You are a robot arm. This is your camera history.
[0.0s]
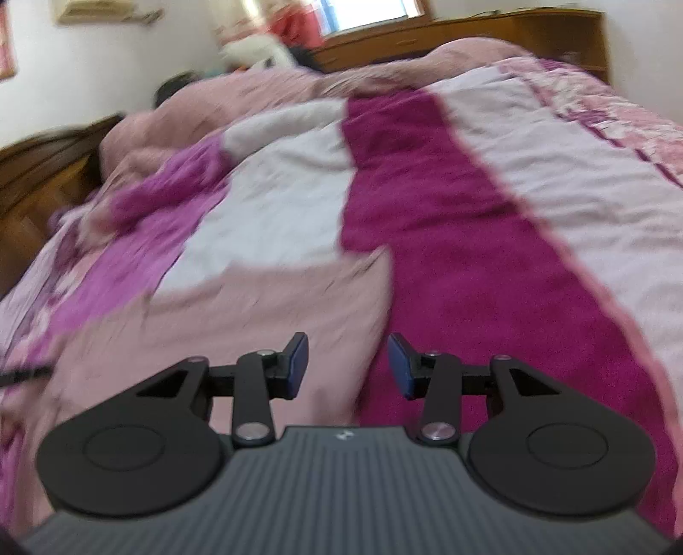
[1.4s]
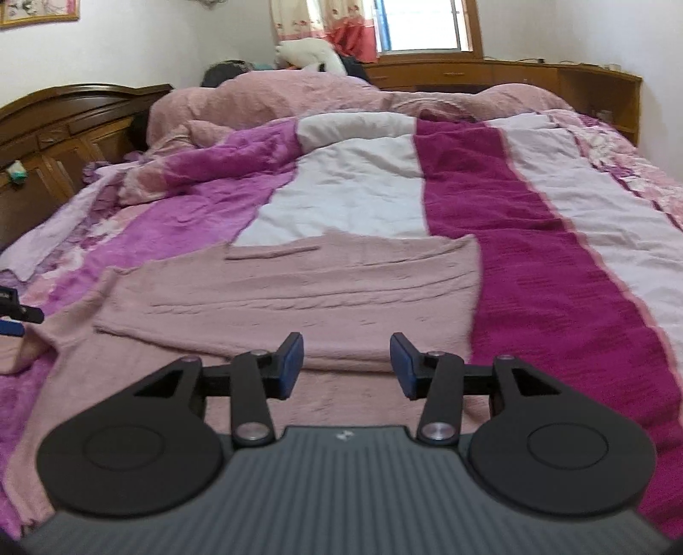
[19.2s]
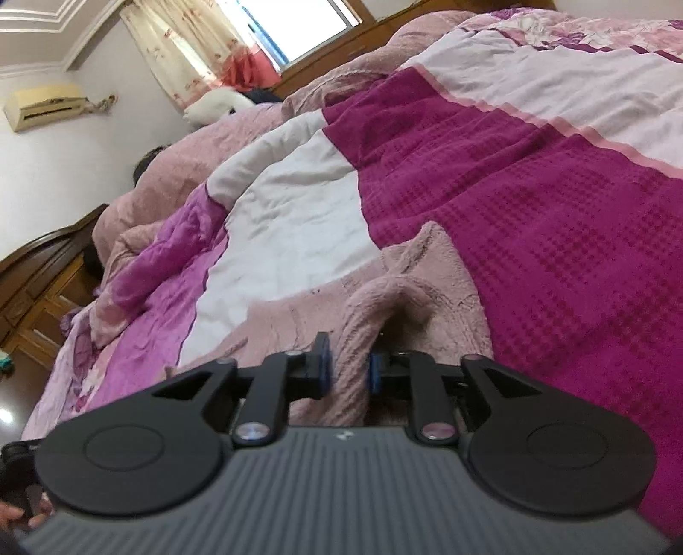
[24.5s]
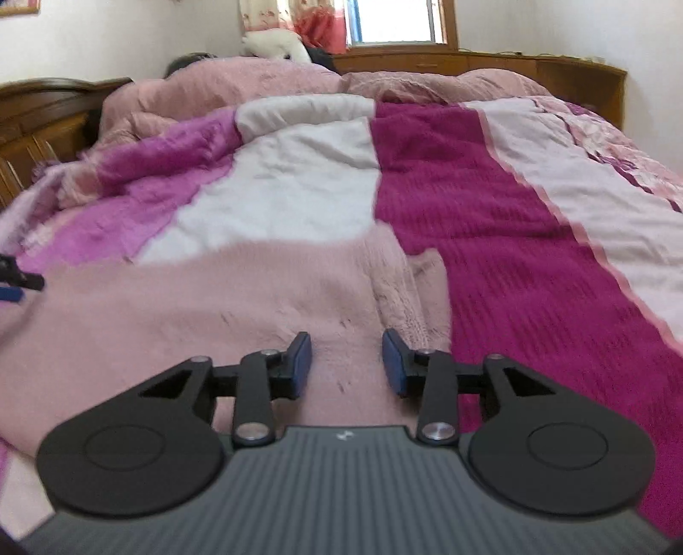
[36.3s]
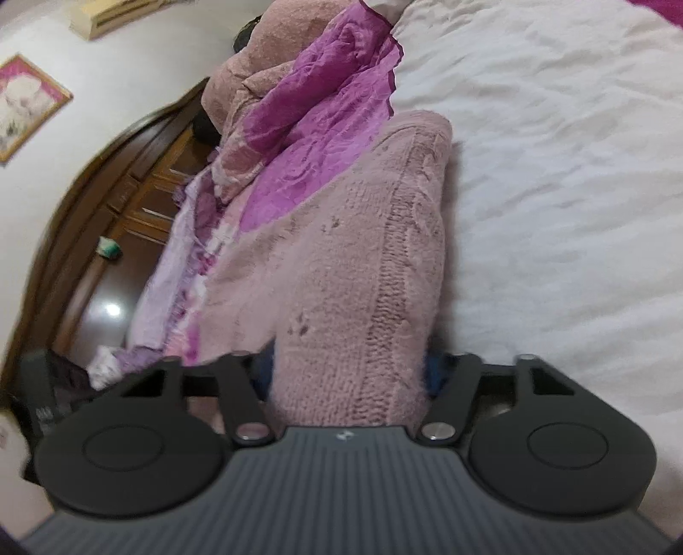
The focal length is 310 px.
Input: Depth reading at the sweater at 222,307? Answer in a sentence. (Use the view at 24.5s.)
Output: Relative to the camera, the sweater at 222,307 sits at a depth of 21.0 centimetres.
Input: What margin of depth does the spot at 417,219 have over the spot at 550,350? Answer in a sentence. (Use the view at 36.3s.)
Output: The distance from the camera to the spot at 417,219 exceeds that to the spot at 550,350 by 3.5 centimetres.
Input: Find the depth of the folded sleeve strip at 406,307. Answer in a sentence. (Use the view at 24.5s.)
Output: In camera coordinates, the folded sleeve strip at 406,307 has a depth of 18.4 centimetres.
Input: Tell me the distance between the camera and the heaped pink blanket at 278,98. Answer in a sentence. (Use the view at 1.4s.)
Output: The distance from the camera to the heaped pink blanket at 278,98 is 106.7 centimetres.
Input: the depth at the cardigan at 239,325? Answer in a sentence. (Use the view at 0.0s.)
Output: From where the picture was taken, the cardigan at 239,325 is about 26.9 centimetres away.
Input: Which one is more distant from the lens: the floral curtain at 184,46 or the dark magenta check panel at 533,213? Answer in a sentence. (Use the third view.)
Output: Comparing how far the floral curtain at 184,46 and the dark magenta check panel at 533,213 are from the camera, the farther is the floral curtain.
